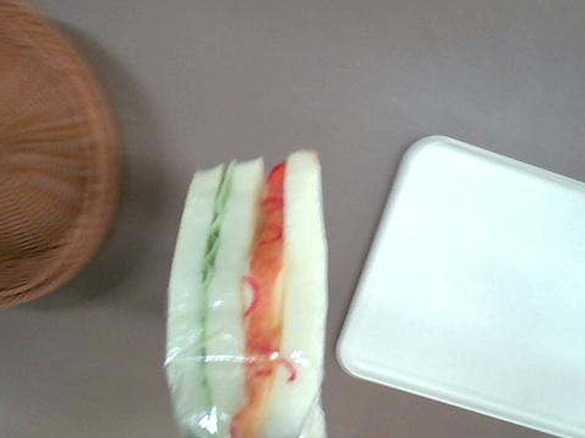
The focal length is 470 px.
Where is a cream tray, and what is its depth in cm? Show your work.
Position in the image: (521, 297)
Opposite edges: (495, 418), (574, 180)
Apparent size = sqrt((574 - 495)^2 + (418 - 180)^2) = 251 px
True size: about 27.0 cm
Depth = focal length * true size / apparent size = 470 * 27.0 / 251 = 50.6 cm
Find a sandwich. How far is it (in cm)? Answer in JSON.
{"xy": [248, 320], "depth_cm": 13.5}
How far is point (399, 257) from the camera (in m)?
0.489
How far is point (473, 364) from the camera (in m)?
0.516
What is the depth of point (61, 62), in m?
0.399
